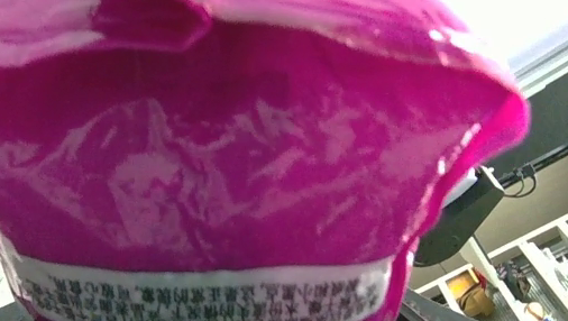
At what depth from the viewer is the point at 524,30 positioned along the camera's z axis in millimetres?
759

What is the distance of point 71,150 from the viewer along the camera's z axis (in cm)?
5.5

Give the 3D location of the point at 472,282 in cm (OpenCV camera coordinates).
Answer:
(155.7, 102.4, 412.2)

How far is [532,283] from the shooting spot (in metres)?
3.94

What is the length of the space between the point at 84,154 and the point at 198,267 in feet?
0.07

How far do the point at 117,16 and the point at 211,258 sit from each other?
3.1 centimetres

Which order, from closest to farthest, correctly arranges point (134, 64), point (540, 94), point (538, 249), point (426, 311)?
point (134, 64), point (426, 311), point (540, 94), point (538, 249)

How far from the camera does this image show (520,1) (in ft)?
2.40

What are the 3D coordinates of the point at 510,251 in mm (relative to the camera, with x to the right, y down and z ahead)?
(1810, 747, 4033)

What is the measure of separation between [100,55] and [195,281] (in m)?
0.03

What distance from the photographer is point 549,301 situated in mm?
3811

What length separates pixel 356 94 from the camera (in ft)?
0.19

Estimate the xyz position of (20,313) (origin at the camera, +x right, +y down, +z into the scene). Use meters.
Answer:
(-0.053, 0.031, 0.090)

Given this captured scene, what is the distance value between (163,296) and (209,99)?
0.089 ft

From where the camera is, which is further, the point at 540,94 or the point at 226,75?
the point at 540,94

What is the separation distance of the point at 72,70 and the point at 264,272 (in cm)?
3.4

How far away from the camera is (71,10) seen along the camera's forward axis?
5.3 centimetres

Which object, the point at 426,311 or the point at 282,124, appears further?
the point at 426,311

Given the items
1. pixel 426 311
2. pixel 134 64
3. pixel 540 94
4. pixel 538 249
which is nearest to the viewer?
pixel 134 64

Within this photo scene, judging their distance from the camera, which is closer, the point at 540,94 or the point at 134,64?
the point at 134,64

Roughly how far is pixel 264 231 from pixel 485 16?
2.502 feet

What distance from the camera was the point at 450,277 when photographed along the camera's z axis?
4.29 metres

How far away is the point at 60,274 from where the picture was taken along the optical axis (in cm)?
6.1
